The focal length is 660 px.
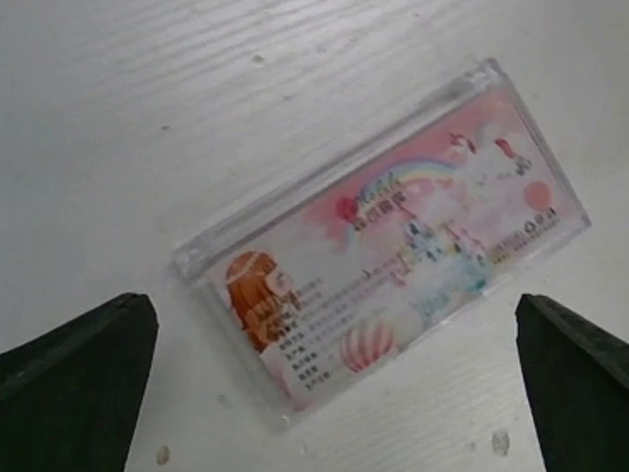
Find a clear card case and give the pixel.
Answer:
(385, 241)

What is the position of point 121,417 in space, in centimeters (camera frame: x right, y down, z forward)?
(-3.8, 3.6, 13.4)

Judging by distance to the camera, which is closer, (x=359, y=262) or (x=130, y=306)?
(x=130, y=306)

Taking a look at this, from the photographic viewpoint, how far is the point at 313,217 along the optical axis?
0.194 meters

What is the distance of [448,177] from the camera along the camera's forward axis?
0.198 meters

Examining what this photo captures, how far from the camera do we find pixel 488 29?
21.1 cm

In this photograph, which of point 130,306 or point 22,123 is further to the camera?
point 22,123

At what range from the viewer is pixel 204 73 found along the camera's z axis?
0.668 feet

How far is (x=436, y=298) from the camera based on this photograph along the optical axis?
0.649 ft

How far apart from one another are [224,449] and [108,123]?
0.105 metres

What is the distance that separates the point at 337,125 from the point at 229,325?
0.070m

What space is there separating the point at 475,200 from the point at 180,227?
0.090m

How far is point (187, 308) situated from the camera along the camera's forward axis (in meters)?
0.203

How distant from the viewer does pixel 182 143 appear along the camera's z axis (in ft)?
0.666

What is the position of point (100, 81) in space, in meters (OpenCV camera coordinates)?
(-0.064, -0.046, 0.201)

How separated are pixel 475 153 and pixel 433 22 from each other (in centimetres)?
4.7

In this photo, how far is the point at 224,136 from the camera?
20.4 cm

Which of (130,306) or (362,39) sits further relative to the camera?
(362,39)
